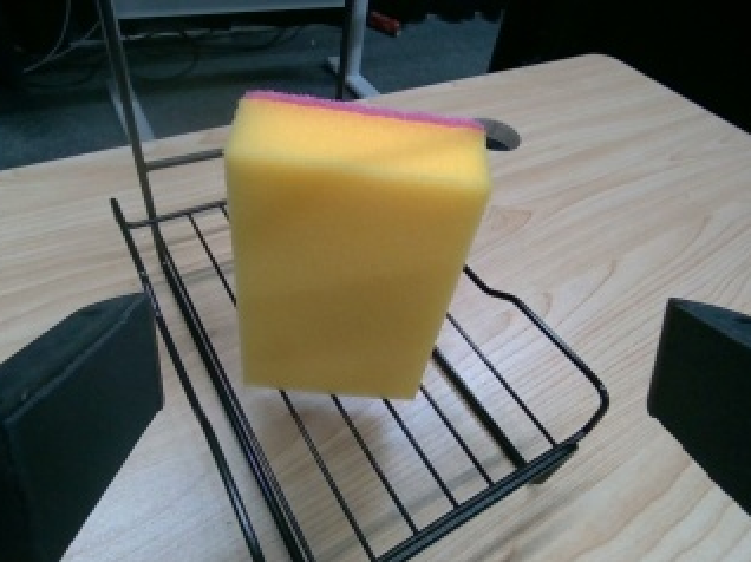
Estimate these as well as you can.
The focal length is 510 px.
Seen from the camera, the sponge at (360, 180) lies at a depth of 5.1 in.
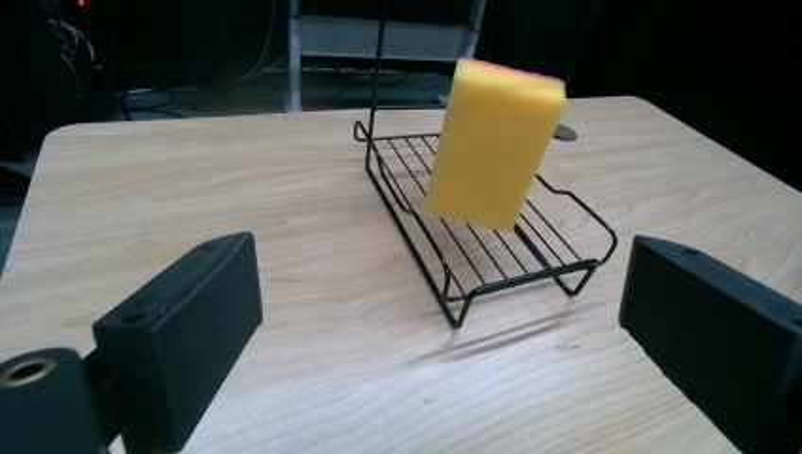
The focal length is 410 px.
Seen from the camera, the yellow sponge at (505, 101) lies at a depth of 9.8 in.
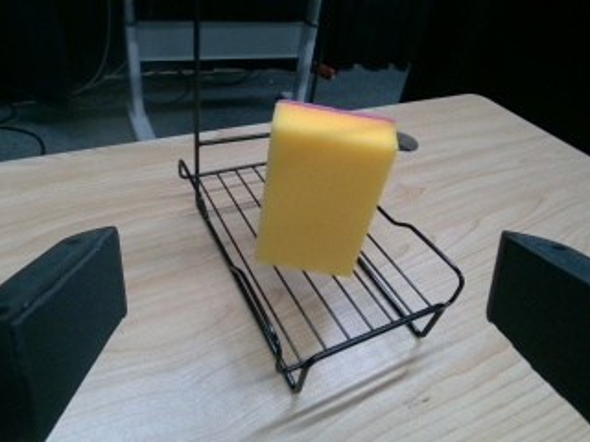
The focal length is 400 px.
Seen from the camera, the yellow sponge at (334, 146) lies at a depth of 8.5 in.
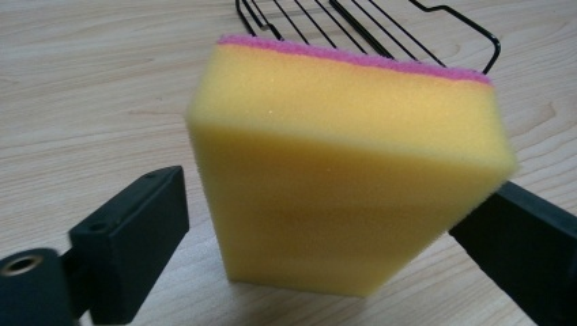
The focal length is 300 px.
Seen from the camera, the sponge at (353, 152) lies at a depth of 2.4 in.
